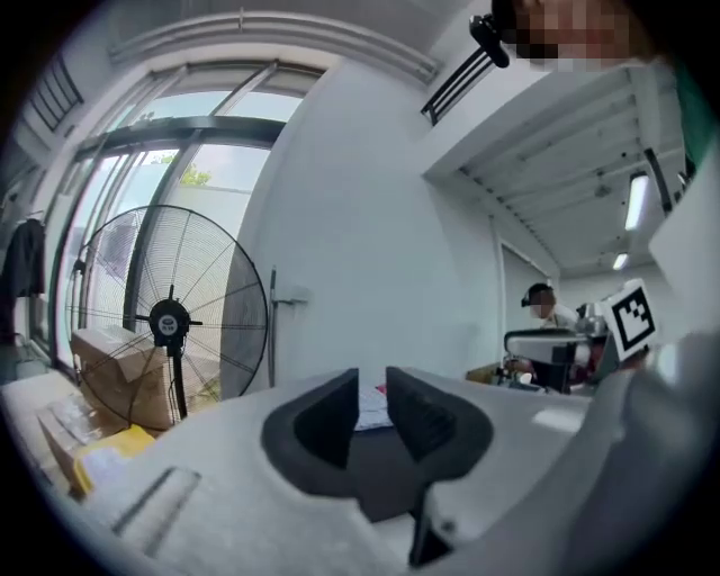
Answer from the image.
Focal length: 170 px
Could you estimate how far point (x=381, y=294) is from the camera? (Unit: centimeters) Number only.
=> 98.9
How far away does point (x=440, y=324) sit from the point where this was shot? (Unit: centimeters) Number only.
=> 115.5
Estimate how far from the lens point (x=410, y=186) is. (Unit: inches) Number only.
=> 46.7
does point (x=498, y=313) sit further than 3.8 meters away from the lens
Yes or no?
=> No.
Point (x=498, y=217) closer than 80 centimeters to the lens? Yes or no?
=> No.
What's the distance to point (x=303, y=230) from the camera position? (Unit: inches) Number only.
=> 33.5
